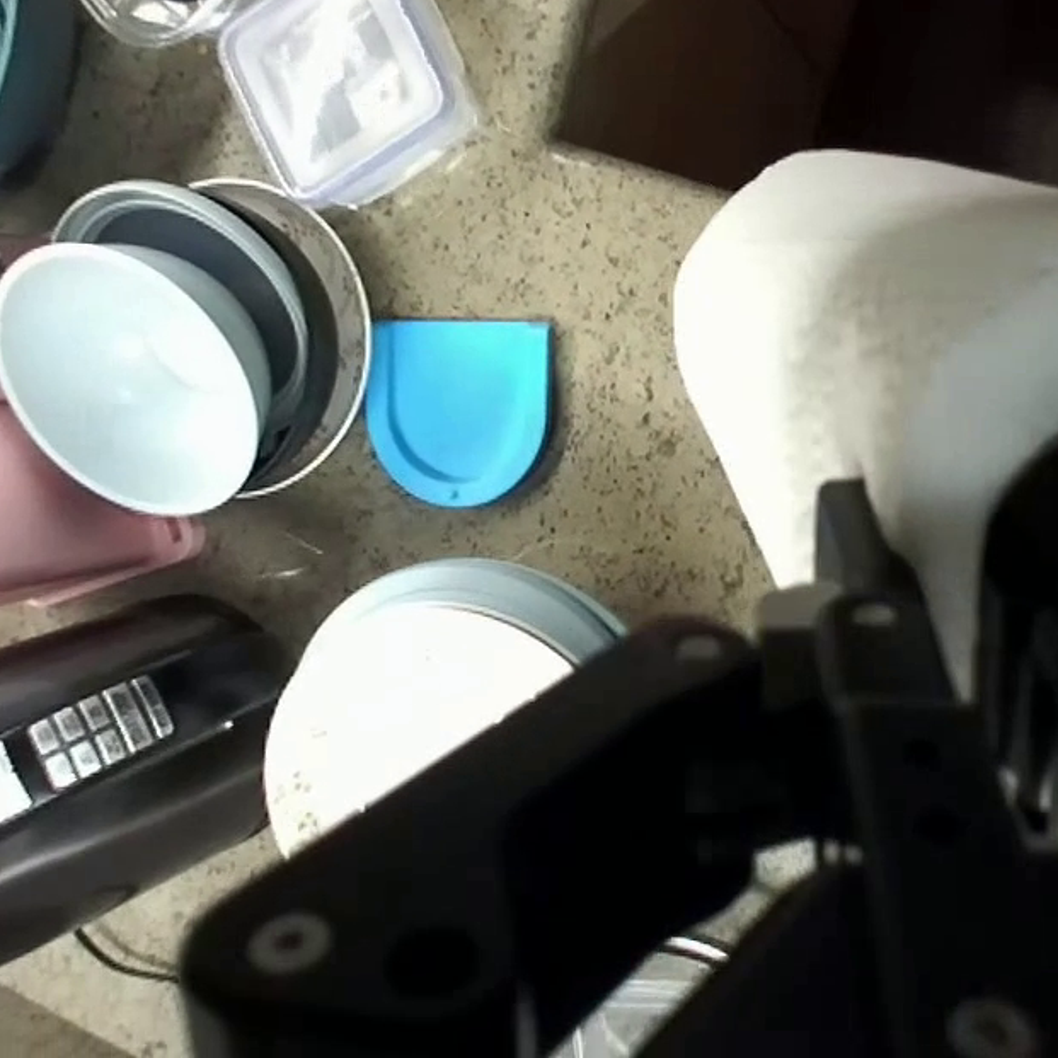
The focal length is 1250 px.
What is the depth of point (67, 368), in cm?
64.8
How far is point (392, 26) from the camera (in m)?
0.627
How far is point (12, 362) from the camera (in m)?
0.635
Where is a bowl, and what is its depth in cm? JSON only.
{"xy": [128, 353], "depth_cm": 66.0}
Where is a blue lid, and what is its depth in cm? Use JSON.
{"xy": [460, 370], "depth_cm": 68.6}
